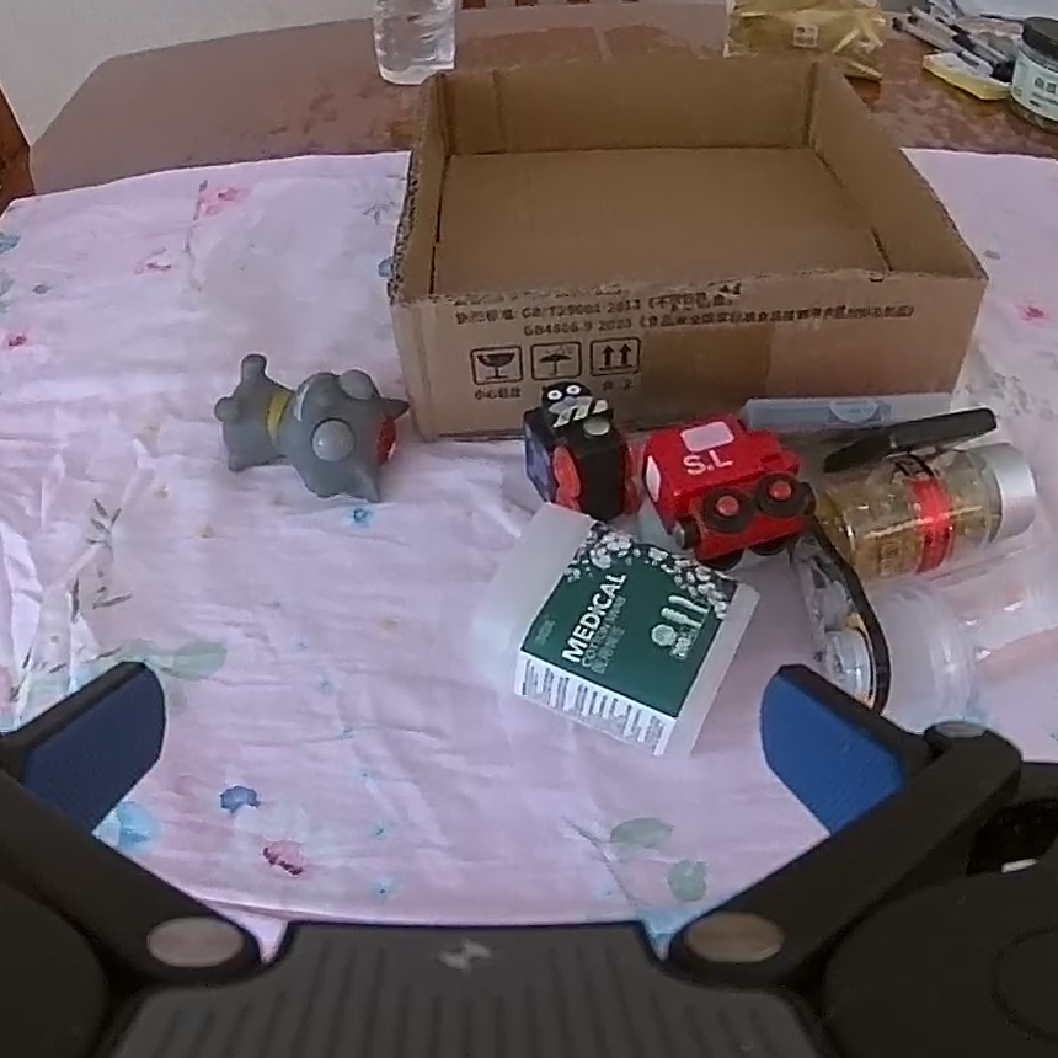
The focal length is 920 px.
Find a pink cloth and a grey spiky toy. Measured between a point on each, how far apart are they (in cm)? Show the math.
Pink cloth: at (41, 513), depth ≈ 38.1 cm
Grey spiky toy: at (327, 425), depth ≈ 36.2 cm
Offset across the image ≈ 14.1 cm
Depth offset = 38.1 − 36.2 = 1.9 cm
Total distance = √(offset across the image² + depth offset²) = √(14.1² + 1.9²) = 14.2 cm
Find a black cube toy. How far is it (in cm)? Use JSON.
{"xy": [573, 447], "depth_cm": 32.7}
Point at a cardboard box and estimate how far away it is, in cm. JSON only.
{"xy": [683, 236], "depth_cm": 47.3}
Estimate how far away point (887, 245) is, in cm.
43.6
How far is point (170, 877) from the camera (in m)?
0.270
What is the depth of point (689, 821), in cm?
27.3
